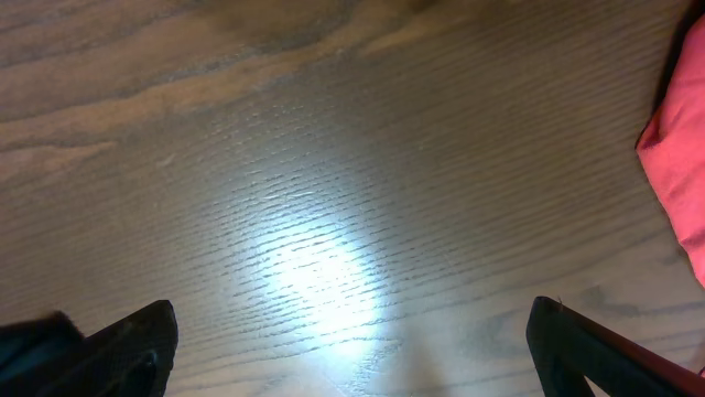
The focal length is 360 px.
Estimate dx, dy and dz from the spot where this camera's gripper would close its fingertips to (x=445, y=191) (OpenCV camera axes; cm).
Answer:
(5.6, -3.8, 11.2)

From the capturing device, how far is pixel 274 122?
0.192 metres

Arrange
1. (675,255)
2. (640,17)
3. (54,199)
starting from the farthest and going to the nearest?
1. (675,255)
2. (54,199)
3. (640,17)

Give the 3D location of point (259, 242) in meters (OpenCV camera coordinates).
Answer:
(-0.054, 0.027, 0.215)

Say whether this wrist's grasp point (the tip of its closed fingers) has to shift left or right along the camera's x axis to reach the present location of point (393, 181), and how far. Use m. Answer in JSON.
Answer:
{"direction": "right", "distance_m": 0.026}

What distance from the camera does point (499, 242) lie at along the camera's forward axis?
0.218 meters

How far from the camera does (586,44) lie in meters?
0.182

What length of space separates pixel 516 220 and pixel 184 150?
0.640ft

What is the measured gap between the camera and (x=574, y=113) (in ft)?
0.634

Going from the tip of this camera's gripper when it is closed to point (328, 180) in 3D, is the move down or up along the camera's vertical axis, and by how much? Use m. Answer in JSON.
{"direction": "up", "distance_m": 0.044}

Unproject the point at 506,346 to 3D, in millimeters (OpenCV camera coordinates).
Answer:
(108, 103, 245)

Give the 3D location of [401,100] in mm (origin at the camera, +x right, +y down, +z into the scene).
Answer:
(28, -51, 189)

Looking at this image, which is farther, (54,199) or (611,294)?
(611,294)

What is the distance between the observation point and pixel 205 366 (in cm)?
24.5

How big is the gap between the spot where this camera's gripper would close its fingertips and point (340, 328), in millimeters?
151

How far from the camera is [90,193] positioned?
20.2 centimetres

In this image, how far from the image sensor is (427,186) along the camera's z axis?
205 mm

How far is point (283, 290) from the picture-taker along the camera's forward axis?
0.742ft

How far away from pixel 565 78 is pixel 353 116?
114mm

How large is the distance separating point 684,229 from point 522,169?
11.2cm

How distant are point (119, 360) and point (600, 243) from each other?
0.252 m

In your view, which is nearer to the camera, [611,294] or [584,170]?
[584,170]

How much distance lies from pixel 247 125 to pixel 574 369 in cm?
17.2

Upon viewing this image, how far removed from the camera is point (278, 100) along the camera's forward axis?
18.8cm

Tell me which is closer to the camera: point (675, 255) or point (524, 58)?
point (524, 58)

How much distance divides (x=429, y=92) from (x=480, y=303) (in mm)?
140

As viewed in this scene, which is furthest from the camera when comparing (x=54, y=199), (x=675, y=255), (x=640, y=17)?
(x=675, y=255)
